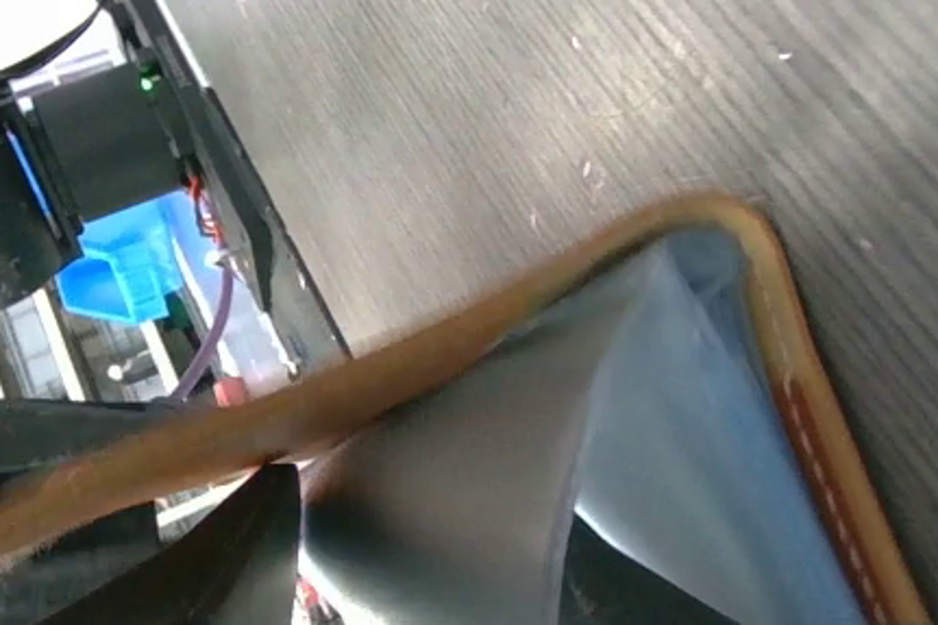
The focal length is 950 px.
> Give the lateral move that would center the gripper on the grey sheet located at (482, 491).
right by 1.1 cm
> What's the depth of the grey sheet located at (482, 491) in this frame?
11.0 cm
